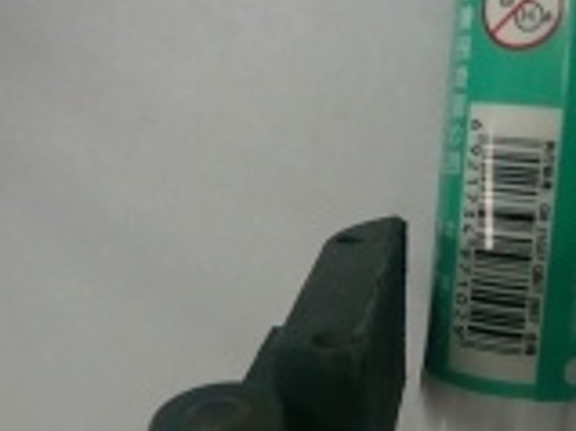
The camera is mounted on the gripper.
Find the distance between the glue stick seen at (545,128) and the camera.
0.088 m.

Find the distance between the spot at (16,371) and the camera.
0.180 m.

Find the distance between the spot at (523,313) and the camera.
0.091 m.

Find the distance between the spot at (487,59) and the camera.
0.088 m.

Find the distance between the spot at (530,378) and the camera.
0.093 m.

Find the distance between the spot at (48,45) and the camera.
0.168 m.

